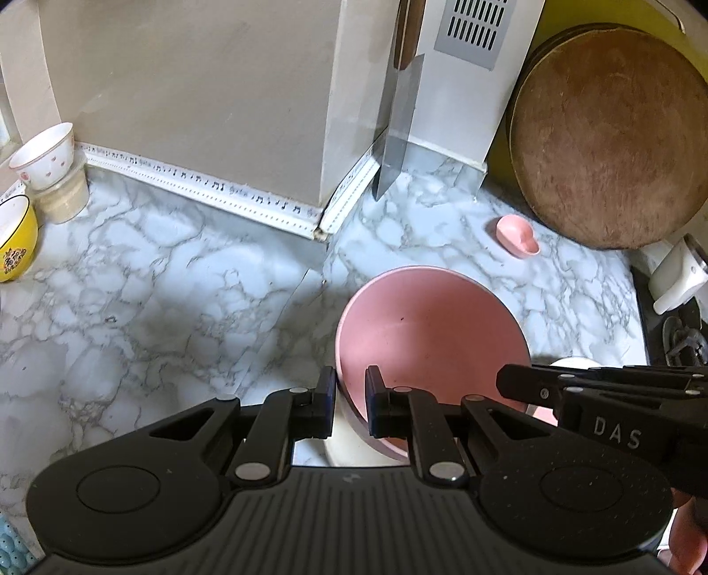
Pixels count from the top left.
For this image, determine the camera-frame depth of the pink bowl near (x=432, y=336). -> I'd say 0.211 m.
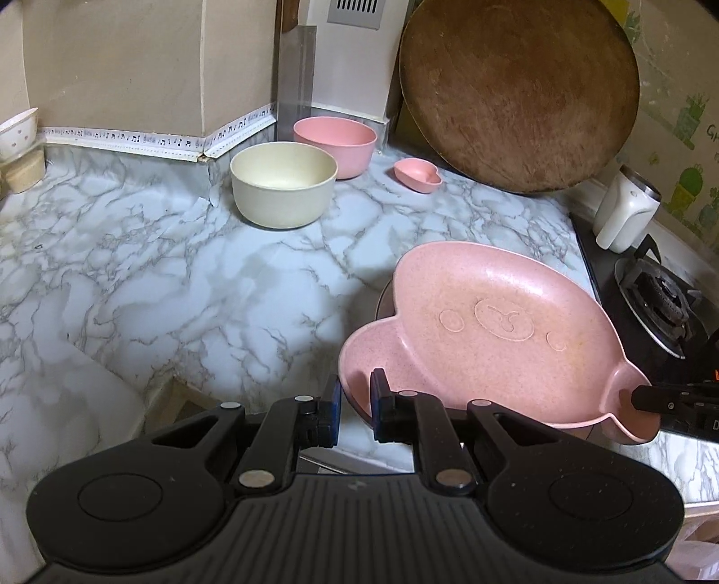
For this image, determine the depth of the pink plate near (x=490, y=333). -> I'd say 0.225 m.
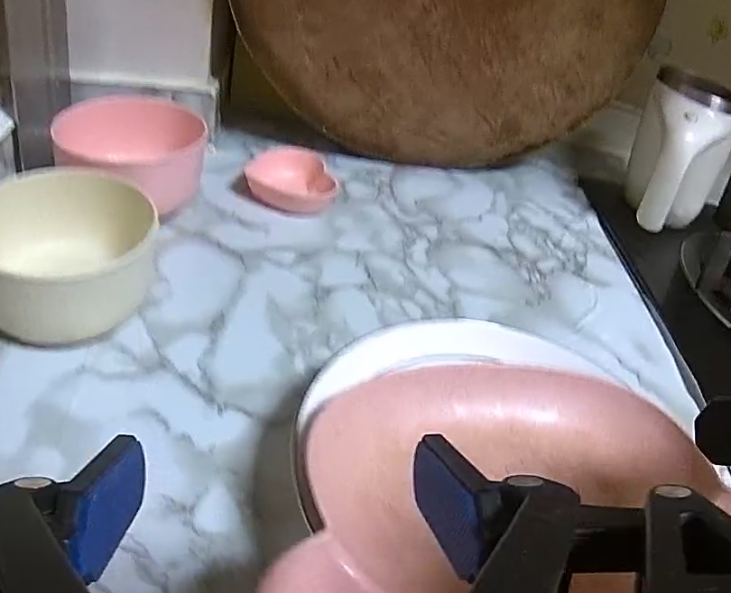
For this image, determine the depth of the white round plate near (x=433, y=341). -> I'd say 0.364 m.
